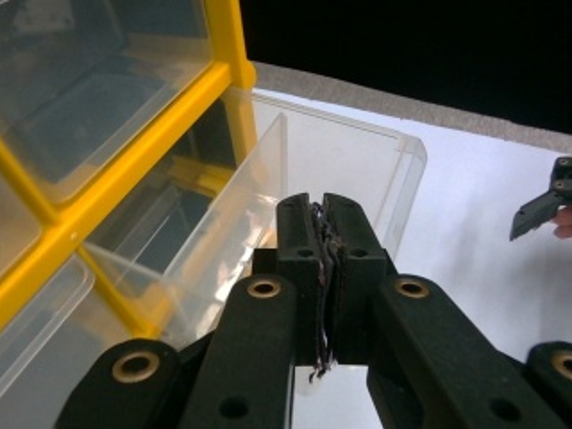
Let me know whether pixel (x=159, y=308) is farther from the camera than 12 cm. yep
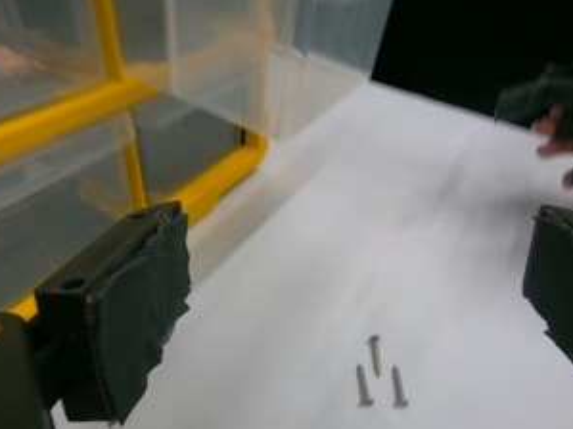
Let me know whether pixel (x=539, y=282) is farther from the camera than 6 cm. yep
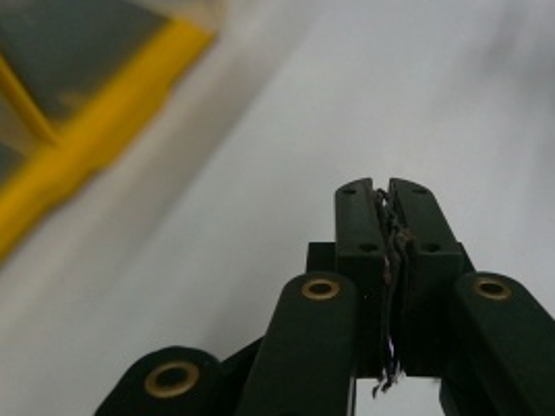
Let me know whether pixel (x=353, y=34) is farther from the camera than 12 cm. yep
